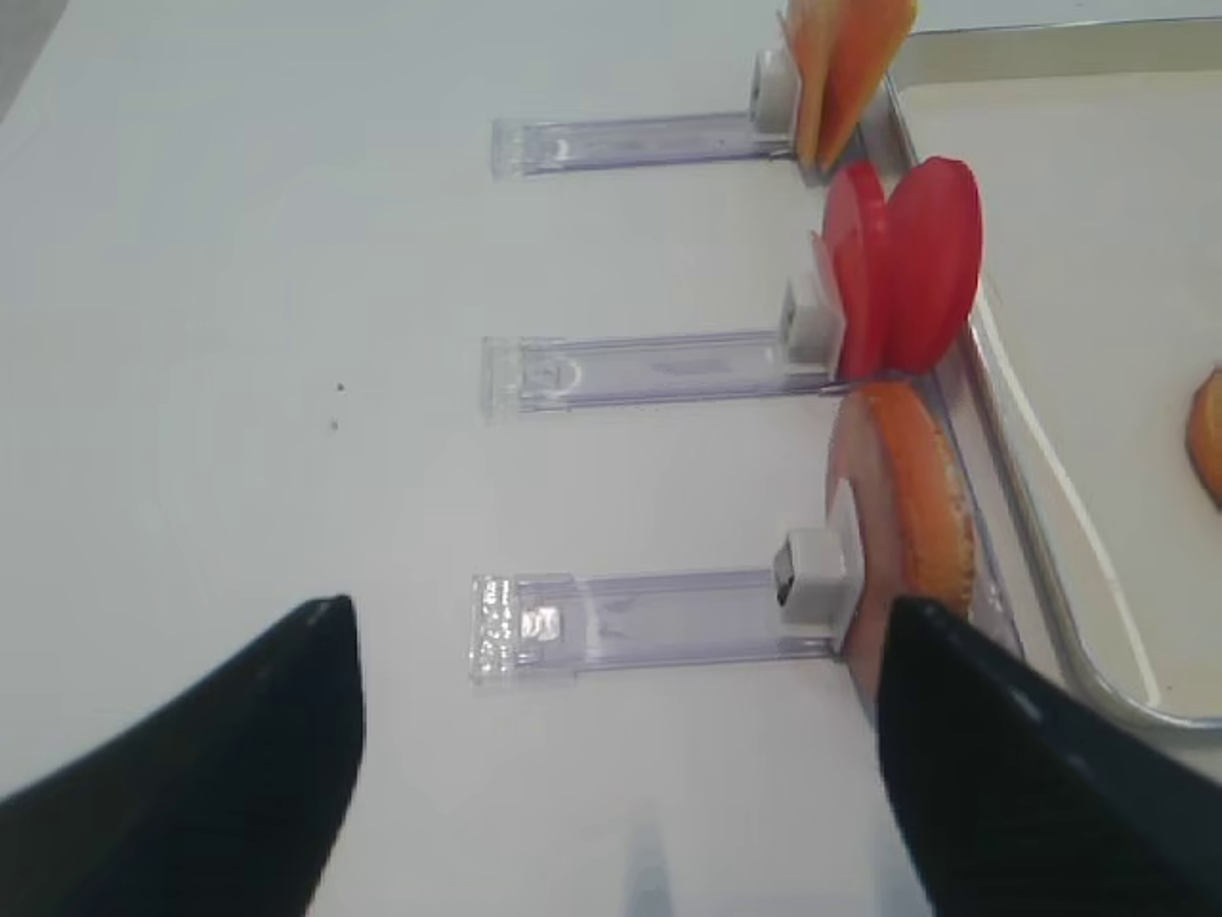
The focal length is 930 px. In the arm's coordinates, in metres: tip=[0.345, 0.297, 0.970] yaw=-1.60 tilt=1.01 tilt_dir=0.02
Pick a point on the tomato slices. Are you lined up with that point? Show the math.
Tomato slices: at (907, 258)
Spot straight below the gripper: (665, 902)
Gap right in the image ~ 0.097 m
Gap up in the image ~ 0.197 m
Image right, in the arm's axes = (cos(yaw), sin(yaw)) = (cos(-1.60), sin(-1.60)) = (-0.029, -1.000)
Image up, in the arm's axes = (-sin(yaw), cos(yaw)) = (1.000, -0.029)
Move = gap right * image right + gap up * image up = 0.097 * (-0.029, -1.000) + 0.197 * (1.000, -0.029) = (0.194, -0.103) m
Target = tip + move = (0.345, 0.297) + (0.194, -0.103) = (0.539, 0.194) m
Length of the move = sqrt(0.194**2 + (-0.103)**2) = 0.220 m
Lined up (within 0.02 m)? 0.220 >= 0.02, so no
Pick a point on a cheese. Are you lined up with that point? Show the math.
Cheese: at (841, 58)
Spot straight below the gripper: (665, 902)
Gap right in the image ~ 0.095 m
Gap up in the image ~ 0.336 m
Image right, in the arm's axes = (cos(yaw), sin(yaw)) = (cos(-1.60), sin(-1.60)) = (-0.029, -1.000)
Image up, in the arm's axes = (-sin(yaw), cos(yaw)) = (1.000, -0.029)
Move = gap right * image right + gap up * image up = 0.095 * (-0.029, -1.000) + 0.336 * (1.000, -0.029) = (0.333, -0.105) m
Target = tip + move = (0.345, 0.297) + (0.333, -0.105) = (0.678, 0.192) m
Length of the move = sqrt(0.333**2 + (-0.105)**2) = 0.349 m
Lined up (within 0.02 m)? 0.349 >= 0.02, so no
